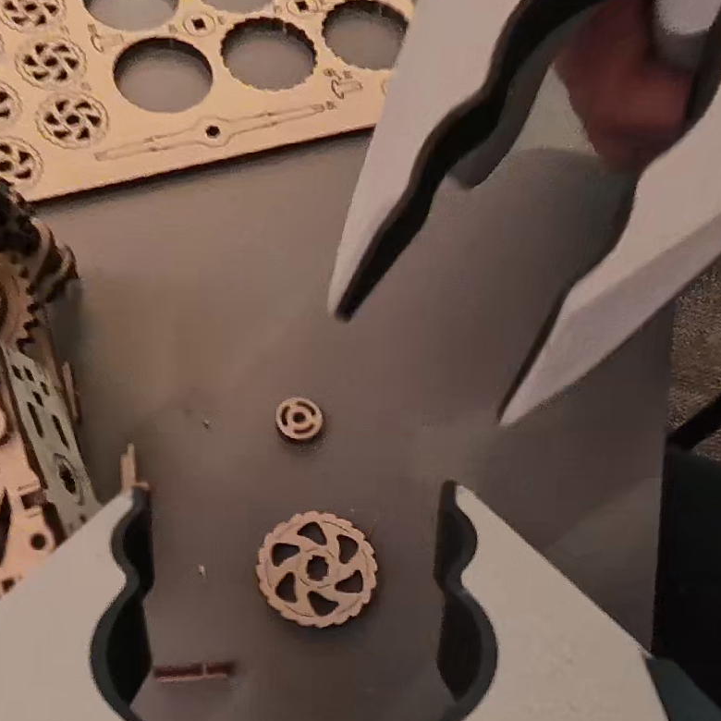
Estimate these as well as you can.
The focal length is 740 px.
Q: What's the camera depth reading for pixel (232, 303)?
A: 9.2 inches
Q: What's the extra depth of pixel (204, 389) beyond pixel (662, 182)?
A: 2.4 inches
Q: How far off is pixel (132, 478) from whoever took this picture?
A: 7.7 inches
Q: Pixel (397, 491) or pixel (92, 580): which one is nearer the camera?
A: pixel (92, 580)
Q: In this picture, how far from the camera is pixel (368, 366)?
A: 9.1 inches
Q: Any idea how far pixel (232, 303) is from pixel (132, 478)?
A: 2.6 inches
